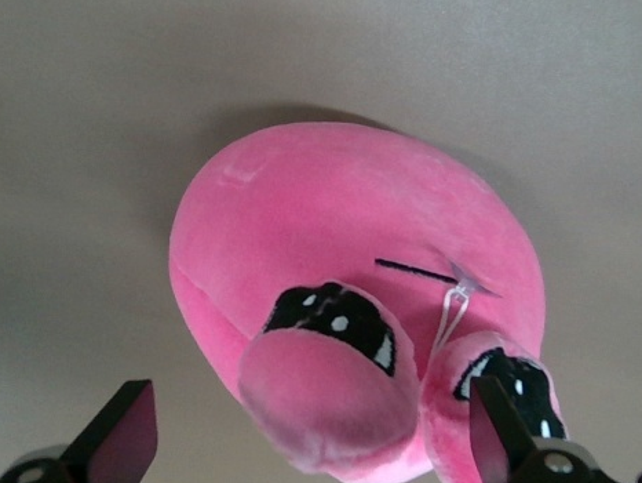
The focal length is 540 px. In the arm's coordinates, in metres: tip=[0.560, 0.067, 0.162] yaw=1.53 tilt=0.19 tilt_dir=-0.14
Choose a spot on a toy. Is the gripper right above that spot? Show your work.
Toy: pixel (353, 273)
Spot straight below the gripper: (313, 387)
Error right in the picture ~ 0.012 m
Error up in the picture ~ 0.027 m
Picture right, in the arm's axes = (cos(yaw), sin(yaw)) = (cos(1.53), sin(1.53)) = (0.041, 0.999)
Picture up, in the arm's axes = (-sin(yaw), cos(yaw)) = (-0.999, 0.041)
Move = error right * picture right + error up * picture up = 0.012 * (0.041, 0.999) + 0.027 * (-0.999, 0.041) = (-0.026, 0.013) m
New position = tip + move = (0.560, 0.067) + (-0.026, 0.013) = (0.534, 0.080) m
Distance to move = sqrt((-0.026)**2 + 0.013**2) = 0.029 m
Lined up (within 0.02 m)? 0.029 >= 0.02, so no
